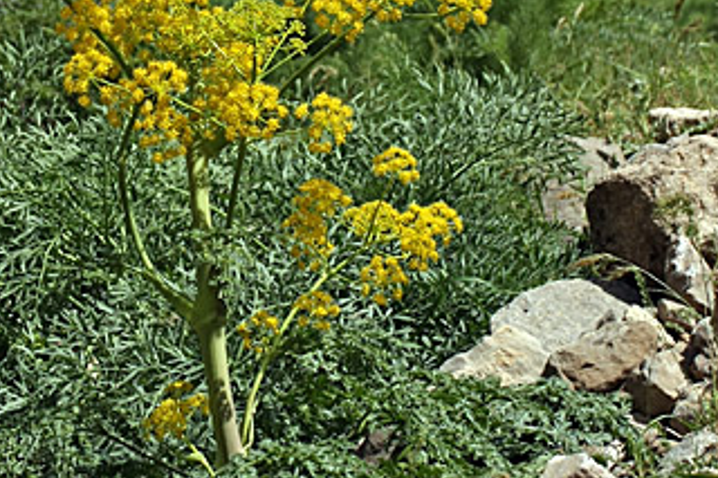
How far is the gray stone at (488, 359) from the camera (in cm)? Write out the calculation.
Edges: (446, 360), (543, 377)
Actual size: about 27.3 cm
Apparent size = sqrt((543 - 446)^2 + (377 - 360)^2) = 98 px
Focal length: about 1710 px
Depth = focal length * actual size / apparent size = 1710 * 27.3 / 98 = 476.4 cm
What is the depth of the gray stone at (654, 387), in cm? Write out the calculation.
Edges: (632, 402), (689, 380)
Actual size: about 17.2 cm
Apparent size = sqrt((689 - 632)^2 + (402 - 380)^2) = 61 px
Depth = focal length * actual size / apparent size = 1710 * 17.2 / 61 = 482.2 cm
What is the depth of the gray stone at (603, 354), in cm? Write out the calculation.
Edges: (568, 381), (656, 320)
Actual size: about 30.5 cm
Apparent size = sqrt((656 - 568)^2 + (381 - 320)^2) = 107 px
Depth = focal length * actual size / apparent size = 1710 * 30.5 / 107 = 487.4 cm
